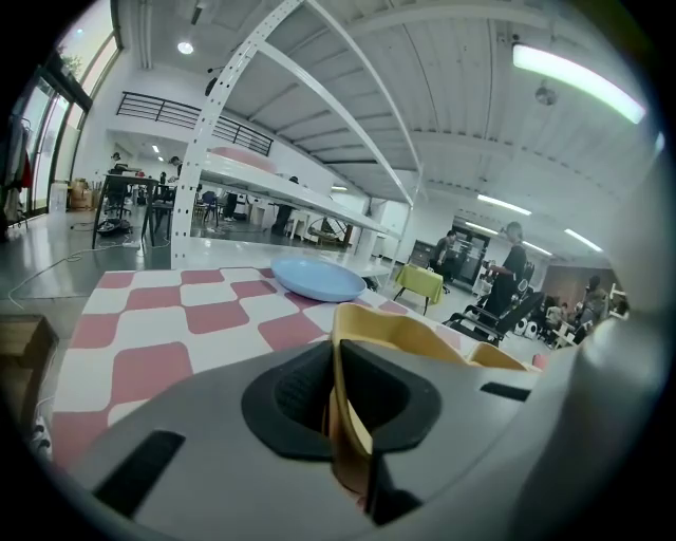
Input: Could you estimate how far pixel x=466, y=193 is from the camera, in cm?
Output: 313.9 centimetres or so.
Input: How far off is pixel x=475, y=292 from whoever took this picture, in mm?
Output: Somewhere near 4244 millimetres.
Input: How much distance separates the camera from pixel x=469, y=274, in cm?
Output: That's 436.0 centimetres.
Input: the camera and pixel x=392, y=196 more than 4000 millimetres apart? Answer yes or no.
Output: No
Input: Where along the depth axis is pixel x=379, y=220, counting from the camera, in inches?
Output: It's about 83.8 inches away.
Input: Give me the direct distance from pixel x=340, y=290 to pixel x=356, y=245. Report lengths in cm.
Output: It's about 188.2 centimetres.
